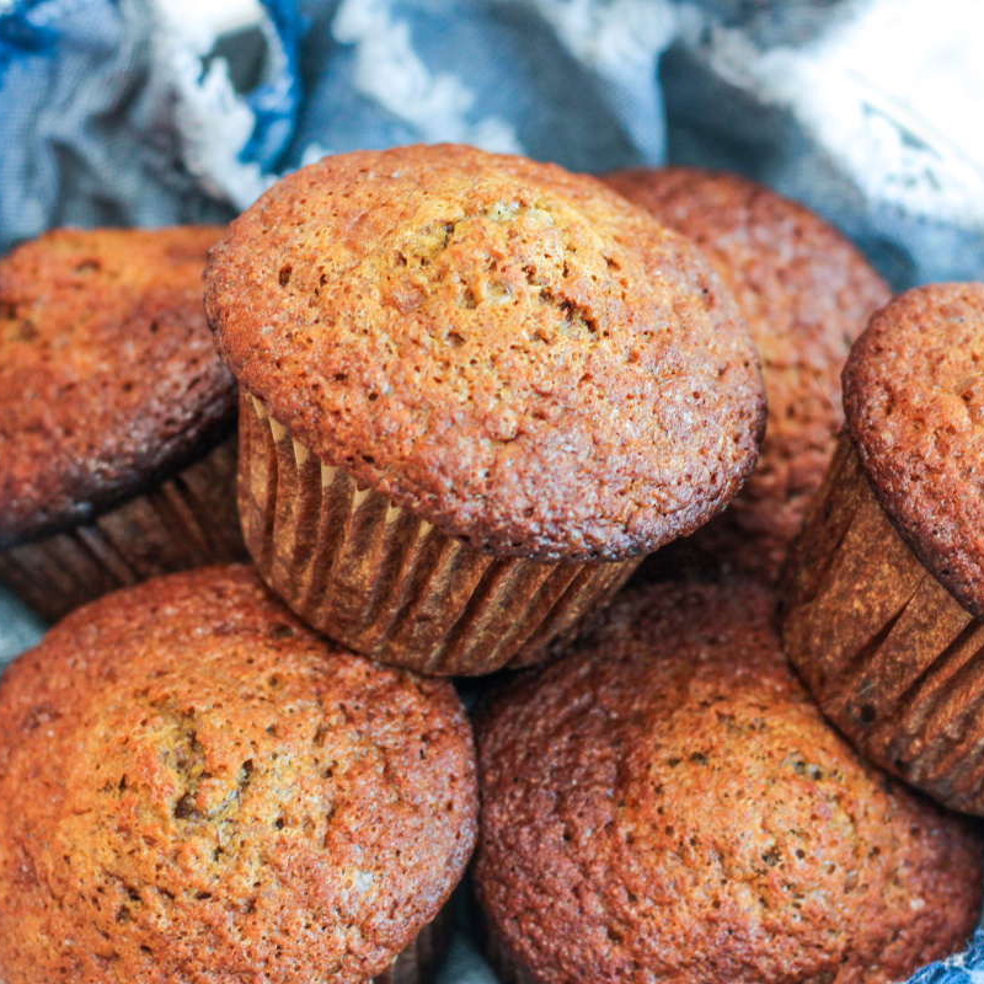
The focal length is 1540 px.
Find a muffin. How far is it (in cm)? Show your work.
Location: (469, 399)
Edges: (217, 332), (748, 470)
Apparent size = sqrt((748 - 217)^2 + (470 - 332)^2) = 549 px
Physical size ≈ 6.9 cm
Depth = focal length * physical size / apparent size = 1540 * 6.9 / 549 = 19.4 cm
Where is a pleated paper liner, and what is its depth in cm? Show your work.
Location: (397, 568)
Edges: (239, 495), (563, 636)
Apparent size = sqrt((563 - 239)^2 + (636 - 495)^2) = 353 px
Physical size ≈ 4.8 cm
Depth = focal length * physical size / apparent size = 1540 * 4.8 / 353 = 20.9 cm
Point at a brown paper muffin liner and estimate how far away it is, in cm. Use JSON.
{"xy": [936, 672], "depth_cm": 20.2}
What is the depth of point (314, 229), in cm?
20.0
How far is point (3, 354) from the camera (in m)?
0.240
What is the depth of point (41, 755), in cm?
21.3
